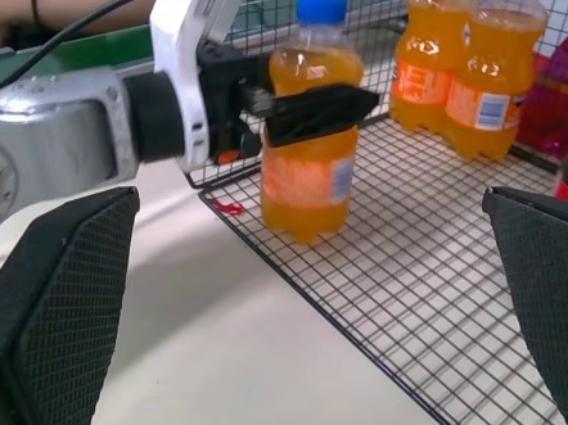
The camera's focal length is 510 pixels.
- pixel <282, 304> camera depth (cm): 32
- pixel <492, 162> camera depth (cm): 45
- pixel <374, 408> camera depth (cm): 27
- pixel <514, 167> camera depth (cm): 44
